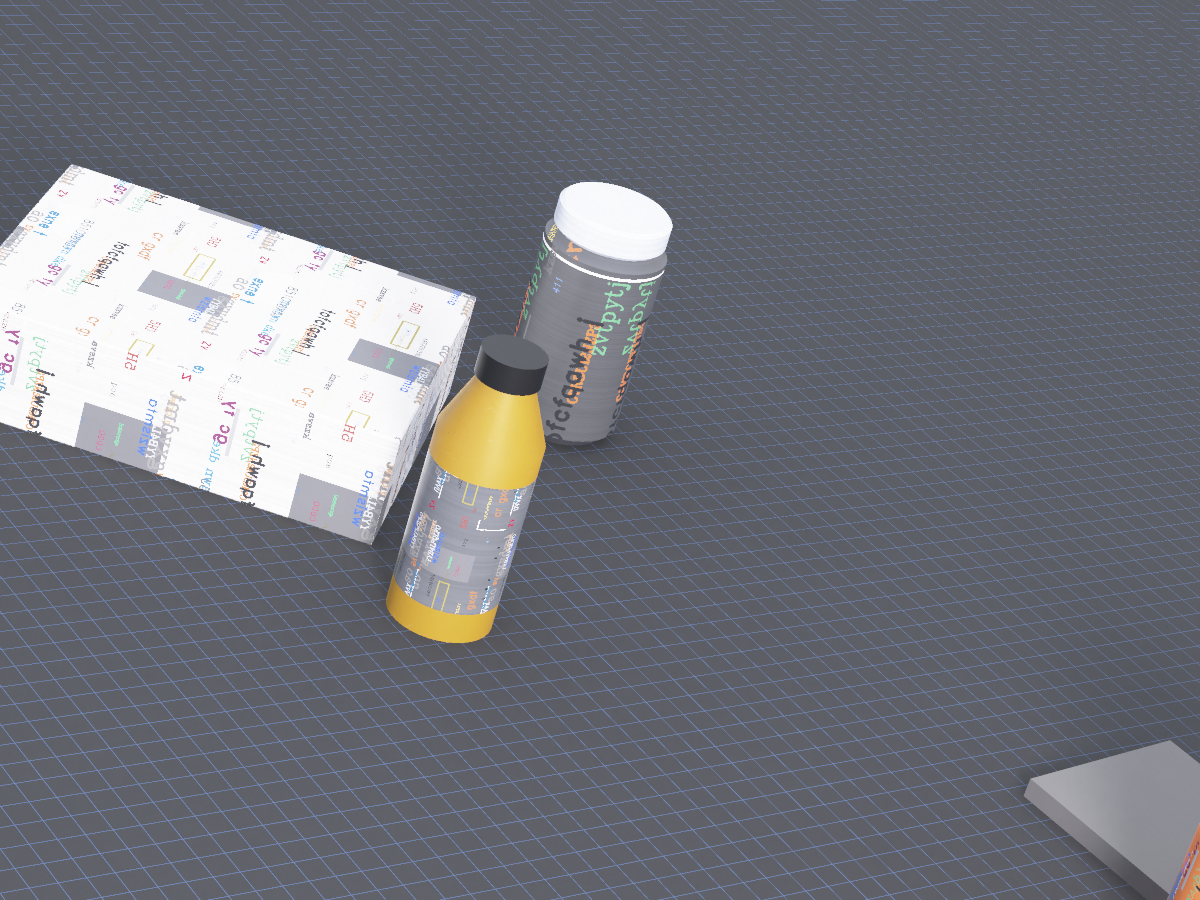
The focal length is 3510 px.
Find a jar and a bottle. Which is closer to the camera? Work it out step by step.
Jar: at (592, 304), depth ≈ 169.4 cm
Bottle: at (472, 497), depth ≈ 151.3 cm
Depths: 151.3 < 169.4
Closer: bottle
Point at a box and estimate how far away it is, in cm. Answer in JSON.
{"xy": [222, 352], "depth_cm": 160.4}
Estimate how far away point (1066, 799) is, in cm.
155.5
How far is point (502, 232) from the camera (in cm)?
193.6
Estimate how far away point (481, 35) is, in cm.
218.0
